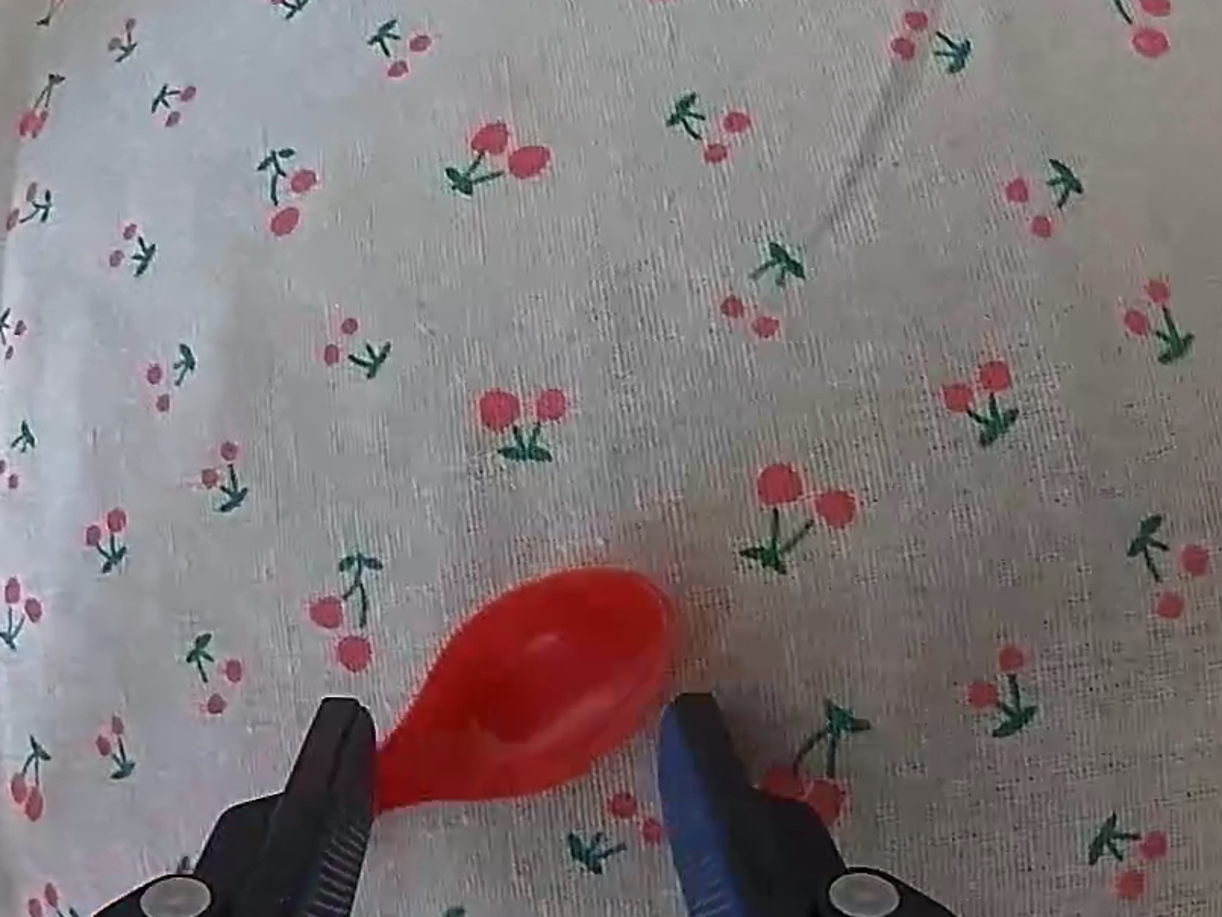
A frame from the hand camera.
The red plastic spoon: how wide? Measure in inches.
1.4 inches
